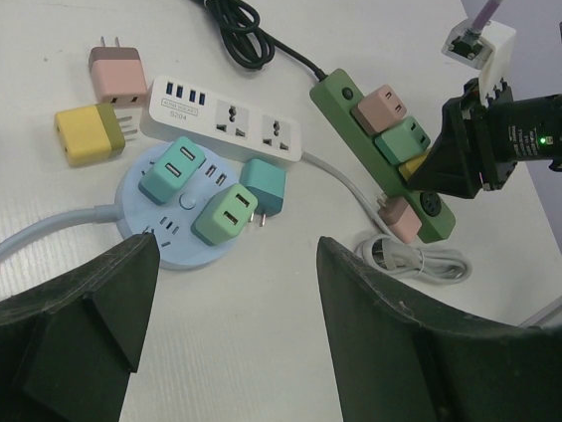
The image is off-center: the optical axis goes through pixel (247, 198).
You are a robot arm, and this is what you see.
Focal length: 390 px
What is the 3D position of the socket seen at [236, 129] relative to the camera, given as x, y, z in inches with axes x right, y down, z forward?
[-0.4, -2.5, 14.4]
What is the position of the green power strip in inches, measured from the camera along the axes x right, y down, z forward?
[4.0, -4.7, 17.6]
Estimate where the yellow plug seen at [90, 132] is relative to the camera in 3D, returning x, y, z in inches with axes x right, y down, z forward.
[-4.9, -2.0, 12.0]
